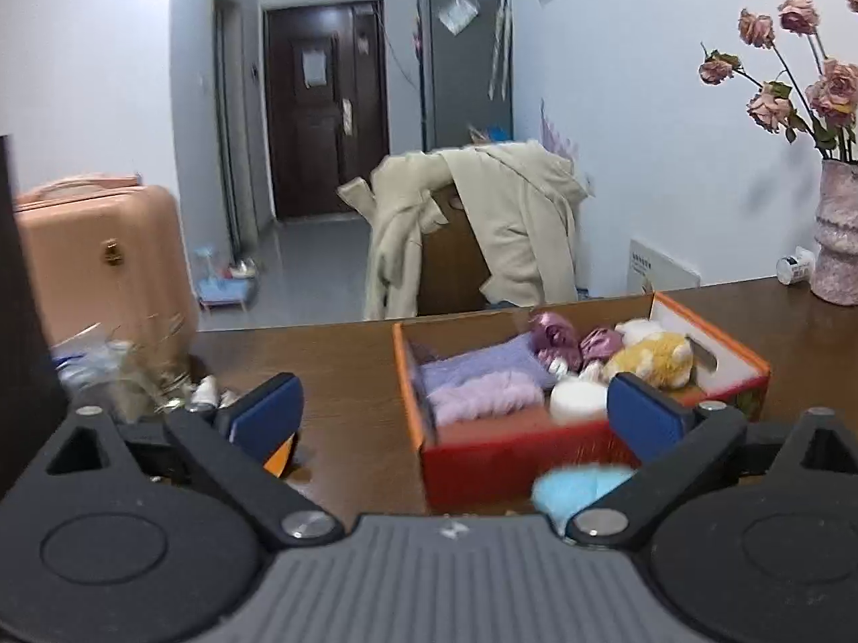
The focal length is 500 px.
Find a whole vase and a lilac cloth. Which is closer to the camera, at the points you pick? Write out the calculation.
Whole vase: pixel (852, 190), depth: about 61.2 cm
Lilac cloth: pixel (501, 393), depth: about 44.7 cm
Compare the depths: 44.7 < 61.2
Closer to the camera: lilac cloth
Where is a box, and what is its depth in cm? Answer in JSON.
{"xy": [494, 462], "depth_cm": 34.7}
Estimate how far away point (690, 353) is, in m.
0.487
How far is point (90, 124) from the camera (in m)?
2.216
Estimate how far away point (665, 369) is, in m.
0.483
